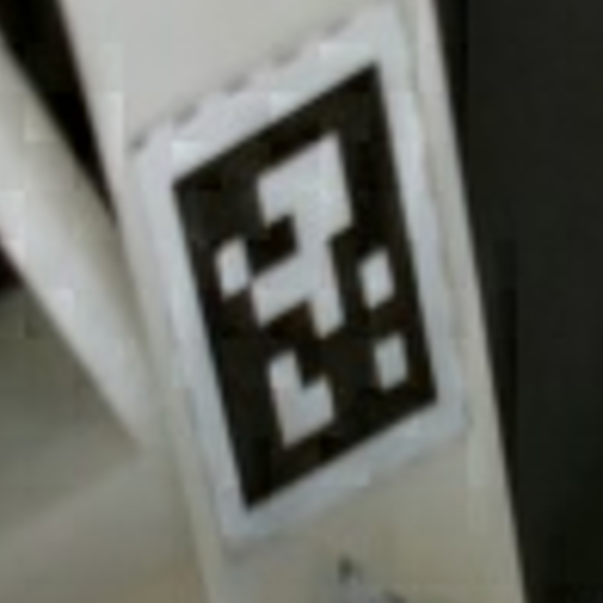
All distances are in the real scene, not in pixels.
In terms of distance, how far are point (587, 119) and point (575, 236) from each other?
14 mm

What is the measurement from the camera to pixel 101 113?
89 mm

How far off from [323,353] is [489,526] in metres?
0.020

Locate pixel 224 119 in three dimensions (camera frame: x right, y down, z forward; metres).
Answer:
(-0.007, -0.009, 0.090)

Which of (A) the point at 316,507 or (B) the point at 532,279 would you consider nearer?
(A) the point at 316,507

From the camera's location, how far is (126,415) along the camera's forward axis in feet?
0.345

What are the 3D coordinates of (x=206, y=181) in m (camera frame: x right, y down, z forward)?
(-0.009, -0.006, 0.091)

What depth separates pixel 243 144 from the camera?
90mm

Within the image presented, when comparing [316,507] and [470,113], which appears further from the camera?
[470,113]

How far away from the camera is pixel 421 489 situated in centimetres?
9.8

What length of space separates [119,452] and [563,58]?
11.3cm

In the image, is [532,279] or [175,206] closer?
[175,206]

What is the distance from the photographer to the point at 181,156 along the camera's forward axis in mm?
90

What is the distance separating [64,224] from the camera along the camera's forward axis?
102mm

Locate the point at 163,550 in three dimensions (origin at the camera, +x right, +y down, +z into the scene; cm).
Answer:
(-1.5, 1.5, 10.8)

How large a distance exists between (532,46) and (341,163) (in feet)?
0.352

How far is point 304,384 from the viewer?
95mm

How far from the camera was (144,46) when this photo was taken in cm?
8.8

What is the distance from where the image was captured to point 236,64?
89 mm
